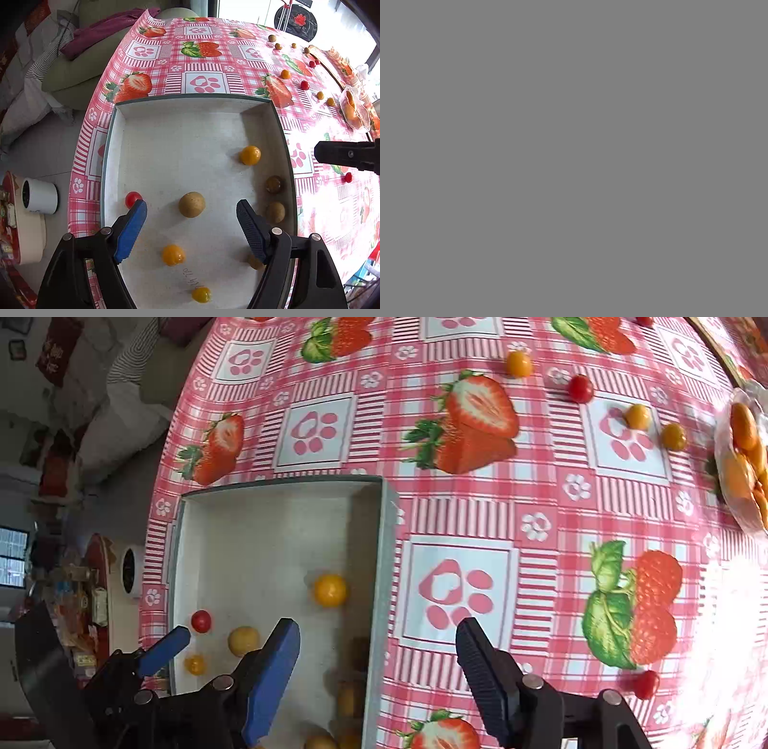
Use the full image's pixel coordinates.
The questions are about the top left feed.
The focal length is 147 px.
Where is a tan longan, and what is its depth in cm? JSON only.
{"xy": [191, 205], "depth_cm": 13.8}
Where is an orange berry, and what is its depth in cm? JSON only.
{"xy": [249, 155], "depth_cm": 15.6}
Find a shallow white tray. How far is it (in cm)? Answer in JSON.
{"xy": [188, 105], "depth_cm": 17.9}
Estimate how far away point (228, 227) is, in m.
0.151
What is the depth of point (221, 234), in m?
0.148
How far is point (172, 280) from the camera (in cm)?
13.2
